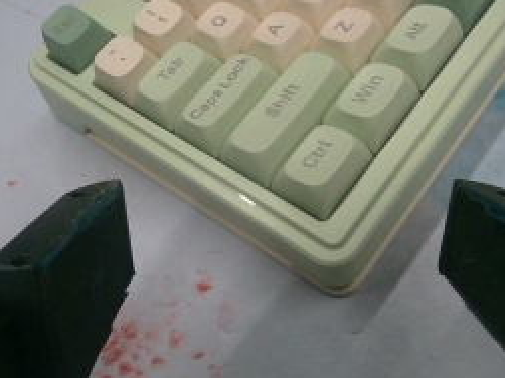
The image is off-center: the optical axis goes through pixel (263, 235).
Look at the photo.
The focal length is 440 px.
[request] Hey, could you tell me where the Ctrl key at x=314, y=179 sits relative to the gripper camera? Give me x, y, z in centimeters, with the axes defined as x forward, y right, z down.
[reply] (10.8, 1.3, -1.4)
